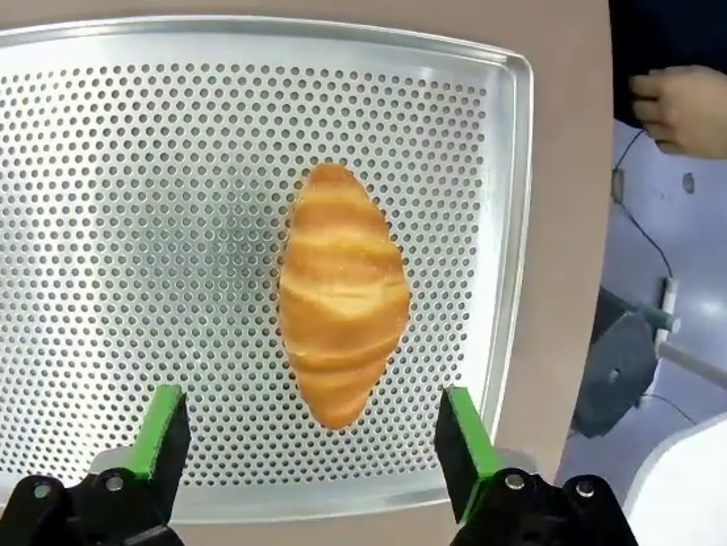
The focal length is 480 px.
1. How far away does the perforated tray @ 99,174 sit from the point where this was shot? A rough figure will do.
I'd say 24 centimeters.
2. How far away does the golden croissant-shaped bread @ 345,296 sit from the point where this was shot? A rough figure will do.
I'd say 22 centimeters.
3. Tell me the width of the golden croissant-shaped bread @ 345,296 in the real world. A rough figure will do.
It measures about 7 centimeters.
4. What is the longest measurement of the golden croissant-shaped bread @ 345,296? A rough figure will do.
It comes to about 14 centimeters.
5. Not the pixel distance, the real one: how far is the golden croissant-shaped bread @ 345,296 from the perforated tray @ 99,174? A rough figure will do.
It comes to 15 centimeters.
